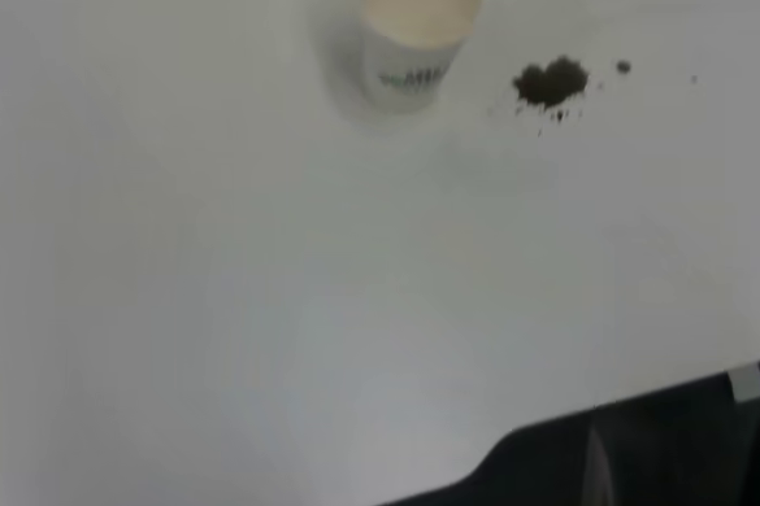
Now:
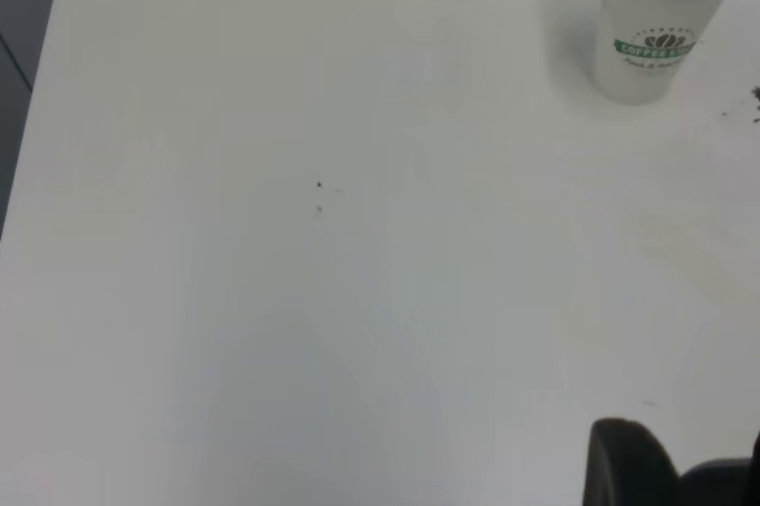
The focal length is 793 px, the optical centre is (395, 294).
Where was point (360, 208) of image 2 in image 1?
[175, 270]
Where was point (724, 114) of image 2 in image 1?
[489, 110]
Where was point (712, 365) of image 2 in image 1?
[508, 354]
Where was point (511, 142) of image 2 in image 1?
[304, 173]
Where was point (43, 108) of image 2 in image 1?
out of view
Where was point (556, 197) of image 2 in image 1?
[356, 223]
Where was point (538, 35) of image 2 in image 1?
[309, 53]
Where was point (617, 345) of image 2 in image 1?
[430, 354]
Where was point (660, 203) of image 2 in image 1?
[446, 210]
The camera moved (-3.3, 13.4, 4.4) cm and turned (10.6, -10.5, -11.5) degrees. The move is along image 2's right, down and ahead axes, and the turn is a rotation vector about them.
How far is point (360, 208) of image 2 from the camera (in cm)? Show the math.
In image 1: (175, 270)
Lens distortion: small
Corrected for the turn = (175, 270) rotated by (-10.6, 10.5, 11.5) degrees = (318, 387)
Parallax in y = 387 - 208 = 179 px
Pixels from centre = 387 - 294 = 93 px
Depth = (focal length * move down - pixels from centre * move ahead) / parallax = (793 * 13.4 - 93 * 4.4) / 179 = (10626.2 - 409.2) / 179 = 10217 / 179 = 57.1 cm
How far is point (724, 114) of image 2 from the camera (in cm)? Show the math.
In image 1: (489, 110)
Lens distortion: small
Corrected for the turn = (489, 110) rotated by (-10.6, 10.5, 11.5) degrees = (658, 292)
Parallax in y = 292 - 114 = 178 px
Pixels from centre = 292 - 294 = -2 px
Depth = (focal length * move down - pixels from centre * move ahead) / parallax = (793 * 13.4 - (-2) * 4.4) / 178 = (10626.2 - (-8.8)) / 178 = 10635 / 178 = 59.7 cm
